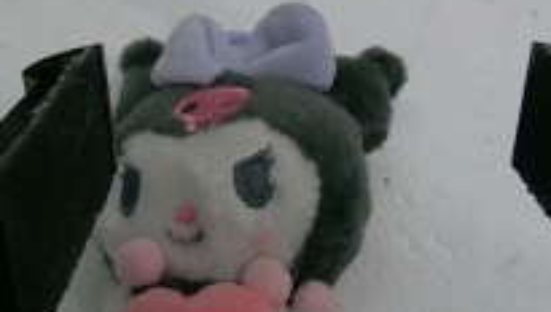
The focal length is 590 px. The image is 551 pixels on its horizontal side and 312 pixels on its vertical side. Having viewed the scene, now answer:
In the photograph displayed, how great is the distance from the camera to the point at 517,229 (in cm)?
18.3

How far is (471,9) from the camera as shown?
0.233m

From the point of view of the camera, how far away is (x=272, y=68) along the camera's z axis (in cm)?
14.4

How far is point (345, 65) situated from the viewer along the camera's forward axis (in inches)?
6.28

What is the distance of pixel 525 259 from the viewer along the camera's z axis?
0.178 metres

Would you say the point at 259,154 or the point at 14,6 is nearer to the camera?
the point at 259,154

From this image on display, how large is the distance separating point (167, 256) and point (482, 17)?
0.170 meters

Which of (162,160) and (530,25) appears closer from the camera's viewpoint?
(162,160)

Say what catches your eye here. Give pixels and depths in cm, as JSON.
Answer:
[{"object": "small plush toy", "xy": [219, 181], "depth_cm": 12.1}]

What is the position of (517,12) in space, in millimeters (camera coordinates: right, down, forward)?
(99, -59, 235)

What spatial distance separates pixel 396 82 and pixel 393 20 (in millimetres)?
62

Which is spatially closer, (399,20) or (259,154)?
(259,154)

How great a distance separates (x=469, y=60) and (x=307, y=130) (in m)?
0.116

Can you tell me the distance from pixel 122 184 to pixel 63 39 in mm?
92

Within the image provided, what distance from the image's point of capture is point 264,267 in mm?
118

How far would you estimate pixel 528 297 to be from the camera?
0.172 meters

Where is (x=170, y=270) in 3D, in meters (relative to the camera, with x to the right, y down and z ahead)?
(-0.021, 0.023, 0.121)

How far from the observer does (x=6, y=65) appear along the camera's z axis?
191 millimetres
